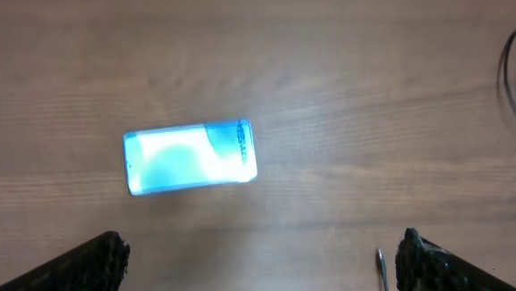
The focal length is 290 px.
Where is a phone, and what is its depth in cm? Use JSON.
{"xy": [182, 157], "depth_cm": 35.7}
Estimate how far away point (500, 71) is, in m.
0.43
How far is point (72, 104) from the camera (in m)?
0.35
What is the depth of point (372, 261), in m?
0.38
